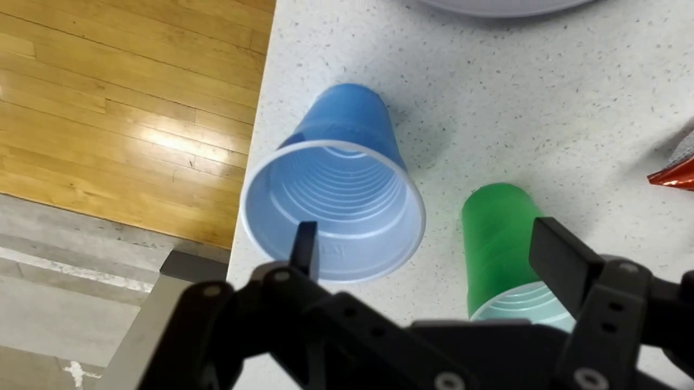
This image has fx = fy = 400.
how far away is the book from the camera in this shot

not in the image

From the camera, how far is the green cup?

0.26 m

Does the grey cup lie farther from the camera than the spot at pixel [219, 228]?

not visible

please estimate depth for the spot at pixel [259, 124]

0.30 m

